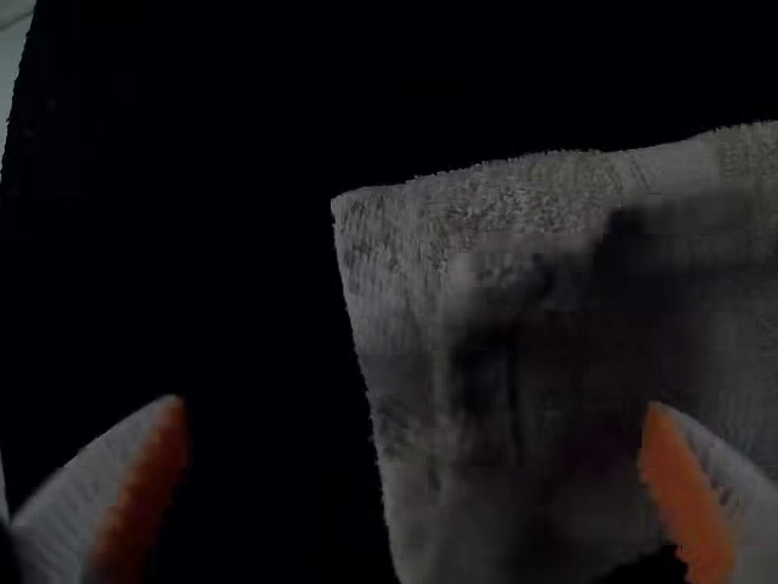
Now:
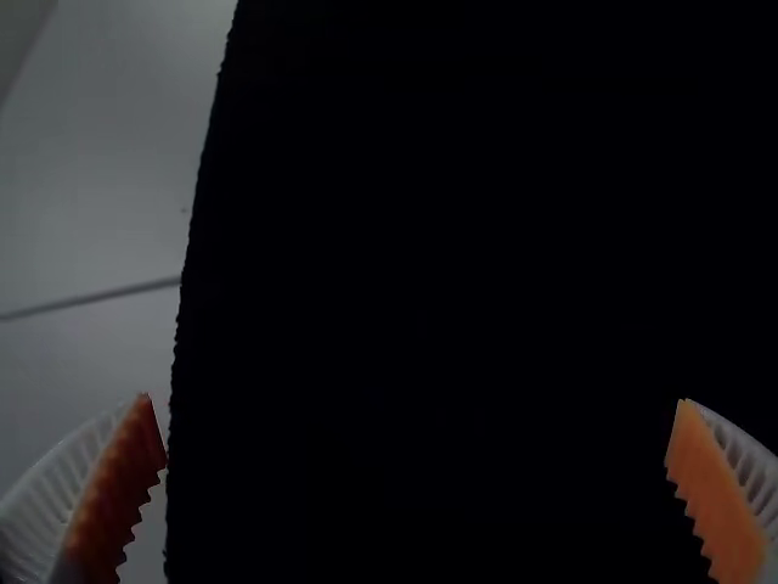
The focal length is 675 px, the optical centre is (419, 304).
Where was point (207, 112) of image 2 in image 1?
out of view
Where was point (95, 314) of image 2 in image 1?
out of view
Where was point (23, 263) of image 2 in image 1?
out of view
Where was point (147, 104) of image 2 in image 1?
out of view
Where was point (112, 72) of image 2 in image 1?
out of view
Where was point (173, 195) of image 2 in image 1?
out of view
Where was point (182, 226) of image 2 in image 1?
out of view
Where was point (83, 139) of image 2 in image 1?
out of view
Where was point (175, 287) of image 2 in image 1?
[32, 14]
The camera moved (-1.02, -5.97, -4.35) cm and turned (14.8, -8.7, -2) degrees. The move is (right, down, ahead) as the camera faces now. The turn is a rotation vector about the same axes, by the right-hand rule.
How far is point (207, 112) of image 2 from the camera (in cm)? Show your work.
Same point in image 1: out of view, so can't triangulate
Depth by eye ≈ 35.4 cm
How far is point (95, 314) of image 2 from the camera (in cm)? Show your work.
Same point in image 1: out of view, so can't triangulate
Depth by eye ≈ 30.9 cm
